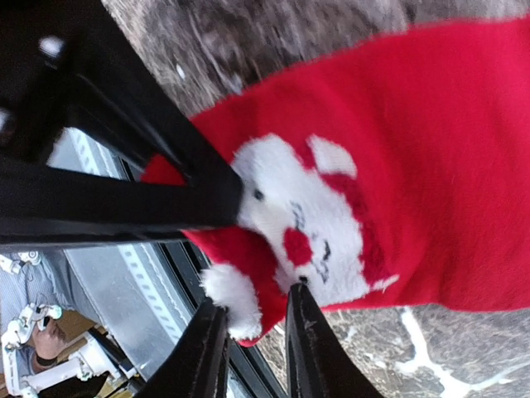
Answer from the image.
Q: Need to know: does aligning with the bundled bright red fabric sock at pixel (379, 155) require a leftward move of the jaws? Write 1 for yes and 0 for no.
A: 0
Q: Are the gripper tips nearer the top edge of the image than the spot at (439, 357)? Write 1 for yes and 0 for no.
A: 1
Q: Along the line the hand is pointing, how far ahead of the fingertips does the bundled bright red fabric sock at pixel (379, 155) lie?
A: 1.3 cm
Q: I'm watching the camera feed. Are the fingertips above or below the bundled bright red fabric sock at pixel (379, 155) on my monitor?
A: below
